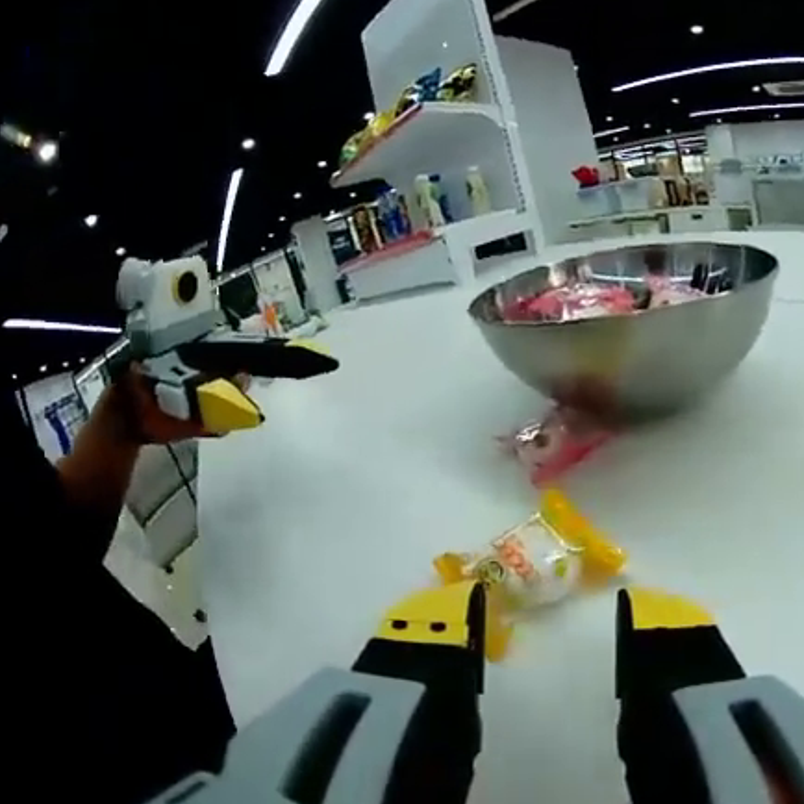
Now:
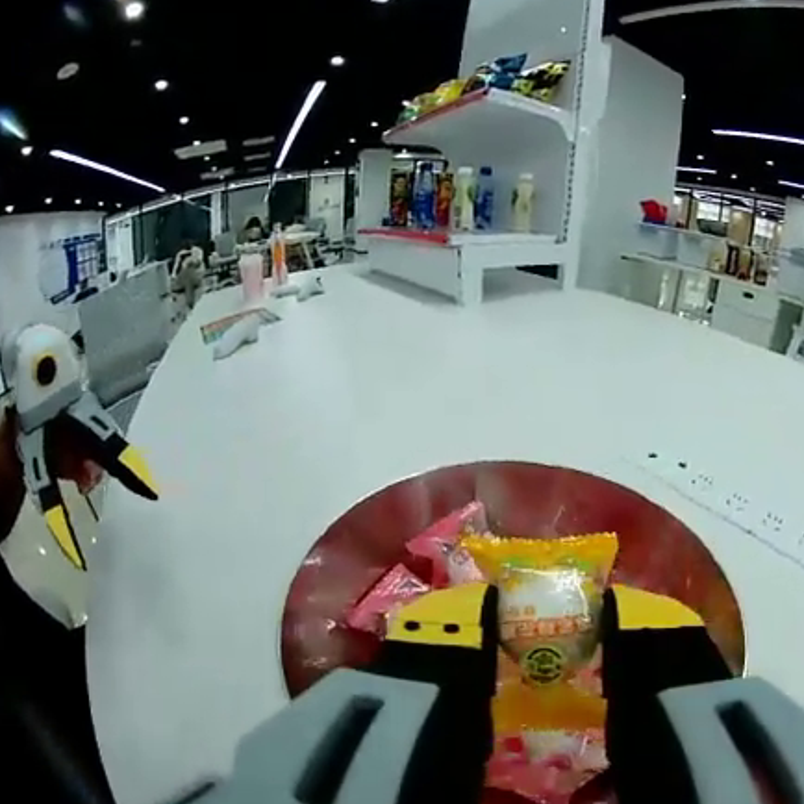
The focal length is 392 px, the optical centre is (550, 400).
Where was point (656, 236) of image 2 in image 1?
[595, 196]
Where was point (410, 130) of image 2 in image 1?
[355, 168]
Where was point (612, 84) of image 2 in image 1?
[509, 80]
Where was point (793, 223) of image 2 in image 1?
[718, 148]
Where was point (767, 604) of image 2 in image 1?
[791, 319]
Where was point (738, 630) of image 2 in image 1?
[753, 248]
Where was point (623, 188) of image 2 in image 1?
[551, 166]
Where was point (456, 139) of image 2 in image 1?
[400, 161]
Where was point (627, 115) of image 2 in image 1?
[531, 101]
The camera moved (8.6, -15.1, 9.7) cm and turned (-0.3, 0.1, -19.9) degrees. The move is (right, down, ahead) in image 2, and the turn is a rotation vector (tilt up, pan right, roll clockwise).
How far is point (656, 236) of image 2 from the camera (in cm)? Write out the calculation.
Match in image 1: (595, 196)
Lens distortion: too large to triangulate
Depth ≈ 249.5 cm
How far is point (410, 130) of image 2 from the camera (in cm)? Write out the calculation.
Match in image 1: (355, 168)
Lens distortion: too large to triangulate
Depth ≈ 97.9 cm
